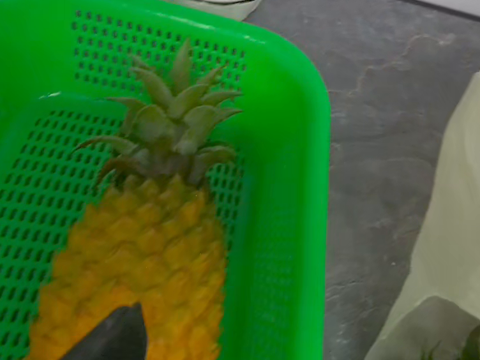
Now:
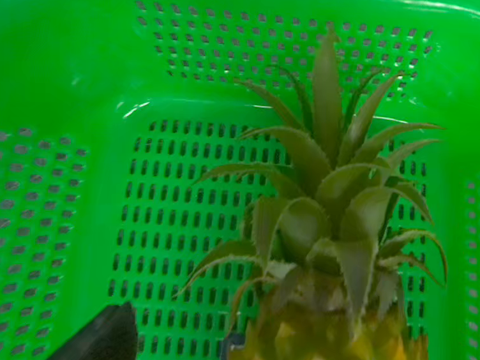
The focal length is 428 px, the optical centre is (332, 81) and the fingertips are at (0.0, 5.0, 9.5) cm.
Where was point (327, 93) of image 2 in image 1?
[180, 74]
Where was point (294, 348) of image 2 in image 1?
[137, 182]
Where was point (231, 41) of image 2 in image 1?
[126, 49]
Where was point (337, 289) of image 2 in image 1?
[170, 156]
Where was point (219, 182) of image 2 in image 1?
[92, 150]
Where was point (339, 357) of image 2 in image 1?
[162, 177]
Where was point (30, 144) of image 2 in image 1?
out of view
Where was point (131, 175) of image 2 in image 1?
[28, 140]
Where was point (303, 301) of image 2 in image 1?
[145, 159]
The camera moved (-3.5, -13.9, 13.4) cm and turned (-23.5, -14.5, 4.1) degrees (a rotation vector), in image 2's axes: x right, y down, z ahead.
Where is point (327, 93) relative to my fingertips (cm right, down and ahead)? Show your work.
Same point in image 1: (180, 74)
Lens distortion: small
Corrected for the turn = (180, 74) rotated by (23.5, 14.5, -4.1) degrees = (281, -100)
Shift in y = -100 - 93 = -193 px
Pixels from centre = -100 - 81 = -181 px
Depth = (focal length · move down - pixels from centre · move ahead) / shift = (428 · (-13.9) - (-181) · 13.4) / (-193) = (-5949.2 - (-2425.4)) / (-193) = -3523.8 / (-193) = 18.3 cm
Right of the camera = (x - centre x) · depth / focal length = (327 - 332) · 18.3 / 428 = -0.2 cm
Down from the camera = (y - centre y) · depth / focal length = (93 - 81) · 18.3 / 428 = 0.5 cm
From the fingertips = (right, down, depth) - fingertips = (-0.2, 0.5, 18.3) - (0.0, 5.0, 9.5) = (-0.2, -4.5, 8.8) cm
Is that point where the fingertips would close? no
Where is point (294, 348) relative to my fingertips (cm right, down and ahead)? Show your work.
Same point in image 1: (137, 182)
Lens distortion: small
Corrected for the turn = (137, 182) rotated by (23.5, 14.5, -4.1) degrees = (260, 11)
Shift in y = 11 - 348 = -337 px
Pixels from centre = 11 - 81 = -70 px
Depth = (focal length · move down - pixels from centre · move ahead) / shift = (428 · (-13.9) - (-70) · 13.4) / (-337) = (-5949.2 - (-938)) / (-337) = -5011.2 / (-337) = 14.9 cm
Right of the camera ≈ -1.3 cm
Down from the camera ≈ 8.7 cm
From the fingertips = (right, down, depth) - fingertips = (-1.3, 8.7, 14.9) - (0.0, 5.0, 9.5) = (-1.3, 3.7, 5.4) cm
Is that point where the fingertips would close? no
